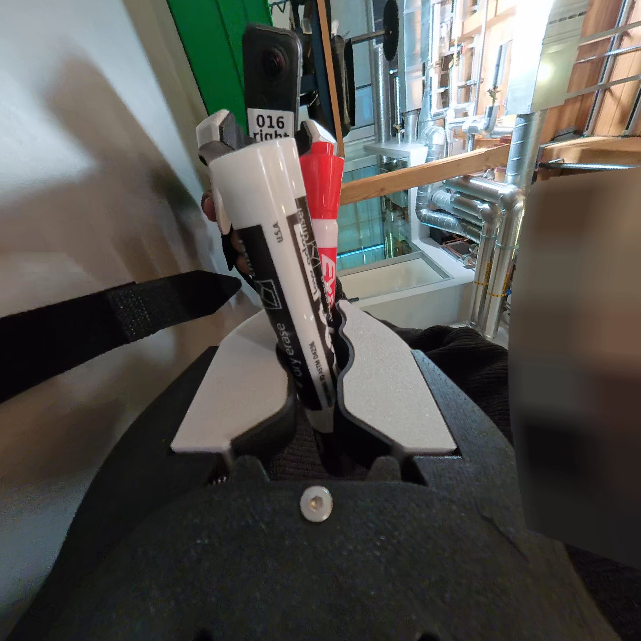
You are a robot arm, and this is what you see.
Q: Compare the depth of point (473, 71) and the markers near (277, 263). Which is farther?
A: point (473, 71)
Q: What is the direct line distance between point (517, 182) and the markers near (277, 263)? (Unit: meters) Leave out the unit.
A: 3.126
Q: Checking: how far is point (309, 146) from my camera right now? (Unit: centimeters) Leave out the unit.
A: 12.3
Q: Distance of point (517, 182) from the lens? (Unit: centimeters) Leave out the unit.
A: 237.1
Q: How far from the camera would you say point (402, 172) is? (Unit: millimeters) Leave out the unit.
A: 2630
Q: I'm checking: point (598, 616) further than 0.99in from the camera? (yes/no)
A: Yes
